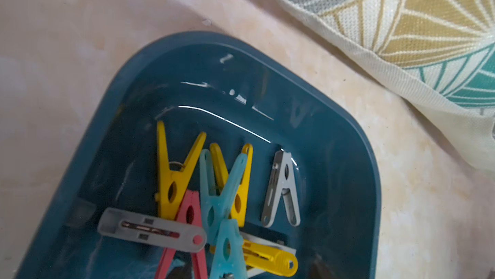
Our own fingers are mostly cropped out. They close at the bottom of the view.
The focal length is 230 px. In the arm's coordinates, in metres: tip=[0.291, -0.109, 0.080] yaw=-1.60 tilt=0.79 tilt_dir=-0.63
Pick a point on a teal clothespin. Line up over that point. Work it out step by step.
Teal clothespin: at (230, 253)
Going straight down, the gripper lands at: (209, 251)
Gap right in the picture: about 0.011 m
Gap up in the picture: about -0.002 m
Picture right, in the arm's axes = (cos(yaw), sin(yaw)) = (cos(-1.60), sin(-1.60)) = (-0.029, -1.000)
Picture up, in the arm's axes = (-sin(yaw), cos(yaw)) = (1.000, -0.029)
Move = gap right * picture right + gap up * picture up = 0.011 * (-0.029, -1.000) + (-0.002) * (1.000, -0.029) = (-0.002, -0.011) m
Goal = tip + move = (0.291, -0.109) + (-0.002, -0.011) = (0.289, -0.120) m
Length of the move = sqrt((-0.002)^2 + (-0.011)^2) = 0.011 m
Lined up before the move (within 0.02 m)? 0.011 < 0.02, so yes
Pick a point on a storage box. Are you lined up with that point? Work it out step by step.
Storage box: at (187, 49)
Going straight down, the gripper lands at: (209, 251)
Gap right in the picture: about -0.028 m
Gap up in the picture: about 0.088 m
Picture right, in the arm's axes = (cos(yaw), sin(yaw)) = (cos(-1.60), sin(-1.60)) = (-0.029, -1.000)
Picture up, in the arm's axes = (-sin(yaw), cos(yaw)) = (1.000, -0.029)
Move = gap right * picture right + gap up * picture up = -0.028 * (-0.029, -1.000) + 0.088 * (1.000, -0.029) = (0.089, 0.025) m
Goal = tip + move = (0.291, -0.109) + (0.089, 0.025) = (0.380, -0.084) m
Length of the move = sqrt(0.089^2 + 0.025^2) = 0.092 m
Lined up (within 0.02 m)? 0.092 >= 0.02, so no
